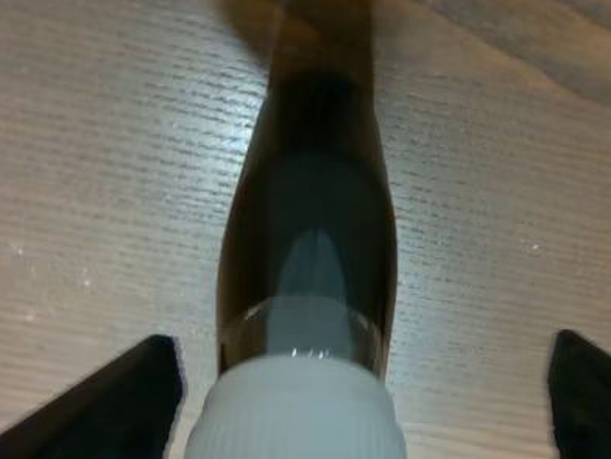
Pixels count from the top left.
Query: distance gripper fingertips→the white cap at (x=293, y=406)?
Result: About 3.7 cm.
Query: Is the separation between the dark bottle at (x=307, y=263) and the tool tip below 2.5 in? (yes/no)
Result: Yes.
